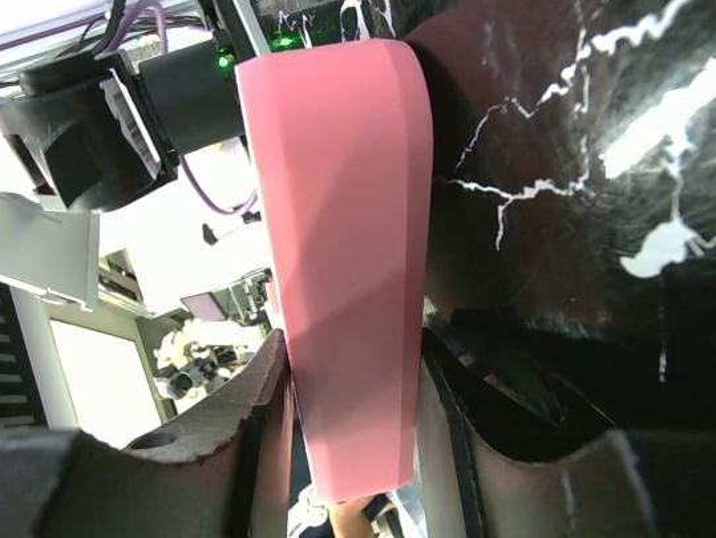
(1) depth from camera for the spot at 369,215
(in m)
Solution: 0.089 m
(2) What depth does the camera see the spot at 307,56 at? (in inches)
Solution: 3.3 in
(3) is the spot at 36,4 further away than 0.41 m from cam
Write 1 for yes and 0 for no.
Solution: 1
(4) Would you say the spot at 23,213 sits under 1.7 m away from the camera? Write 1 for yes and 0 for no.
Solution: 1
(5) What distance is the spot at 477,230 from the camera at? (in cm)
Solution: 9.3 cm
